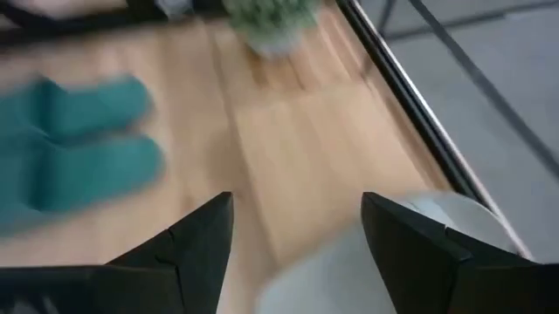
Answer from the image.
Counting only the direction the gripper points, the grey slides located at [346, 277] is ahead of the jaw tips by 111 mm.
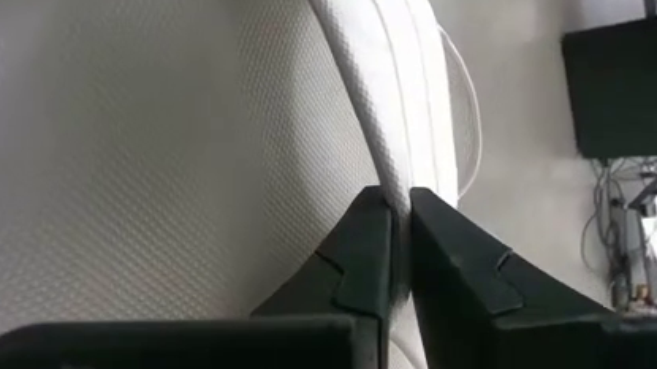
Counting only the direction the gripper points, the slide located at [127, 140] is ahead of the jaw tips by 13 mm.
